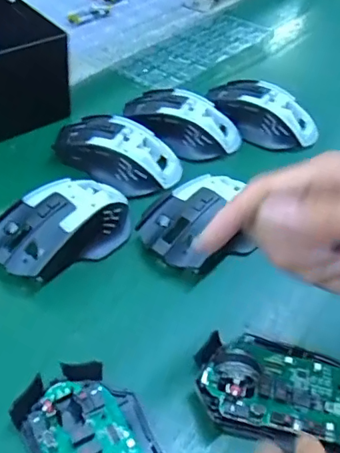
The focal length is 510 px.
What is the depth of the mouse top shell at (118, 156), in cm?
45.0
